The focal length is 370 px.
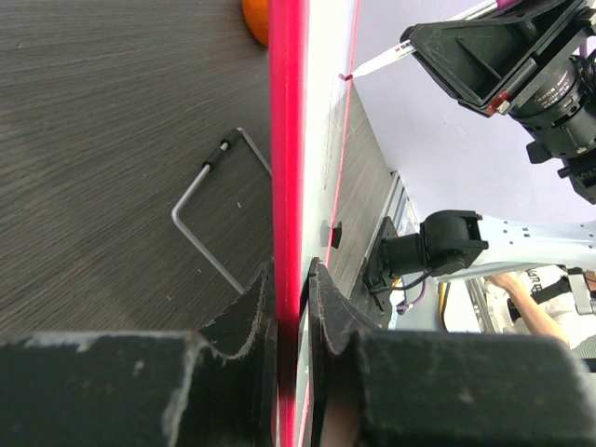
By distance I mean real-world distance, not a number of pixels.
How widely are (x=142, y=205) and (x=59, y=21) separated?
0.122 metres

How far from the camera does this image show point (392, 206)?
29.40 inches

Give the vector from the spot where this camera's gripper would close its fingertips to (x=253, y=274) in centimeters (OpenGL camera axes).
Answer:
(-3.6, -2.4, -17.1)

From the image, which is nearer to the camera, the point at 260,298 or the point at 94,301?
the point at 260,298

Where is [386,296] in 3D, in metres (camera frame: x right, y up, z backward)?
(0.137, -0.110, -0.568)

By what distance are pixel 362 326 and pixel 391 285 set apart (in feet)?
1.678

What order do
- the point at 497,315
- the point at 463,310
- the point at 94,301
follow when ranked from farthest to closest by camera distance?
the point at 497,315 > the point at 463,310 > the point at 94,301

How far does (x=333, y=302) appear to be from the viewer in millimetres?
99

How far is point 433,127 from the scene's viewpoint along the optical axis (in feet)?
2.533

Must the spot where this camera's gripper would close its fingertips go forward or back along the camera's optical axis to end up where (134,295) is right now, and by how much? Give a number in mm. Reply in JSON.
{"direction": "forward", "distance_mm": 70}

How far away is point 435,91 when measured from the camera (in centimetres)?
73.5

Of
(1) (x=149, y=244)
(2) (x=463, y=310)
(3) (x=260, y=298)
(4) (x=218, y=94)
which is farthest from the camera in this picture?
(2) (x=463, y=310)

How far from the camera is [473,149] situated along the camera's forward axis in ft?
2.522

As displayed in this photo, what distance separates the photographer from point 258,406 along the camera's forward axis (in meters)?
0.060

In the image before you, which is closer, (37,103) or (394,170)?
(37,103)

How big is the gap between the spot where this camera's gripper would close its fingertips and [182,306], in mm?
129

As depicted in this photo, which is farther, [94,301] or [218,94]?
[218,94]

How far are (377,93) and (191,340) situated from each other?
31.94 inches

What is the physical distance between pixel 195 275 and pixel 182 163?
0.087 meters

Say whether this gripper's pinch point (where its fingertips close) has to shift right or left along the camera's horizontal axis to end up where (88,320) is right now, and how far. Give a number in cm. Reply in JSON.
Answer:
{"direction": "left", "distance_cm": 10.9}

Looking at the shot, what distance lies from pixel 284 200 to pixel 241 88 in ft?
1.115

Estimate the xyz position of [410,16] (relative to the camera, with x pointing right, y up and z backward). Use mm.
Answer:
(208, 392, -678)

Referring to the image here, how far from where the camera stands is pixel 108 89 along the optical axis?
0.791ft

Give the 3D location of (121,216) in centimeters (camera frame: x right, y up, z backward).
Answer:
(-11.0, 0.6, -22.6)

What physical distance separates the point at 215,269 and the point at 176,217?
0.051m

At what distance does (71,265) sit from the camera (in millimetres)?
193

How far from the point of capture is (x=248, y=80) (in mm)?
394
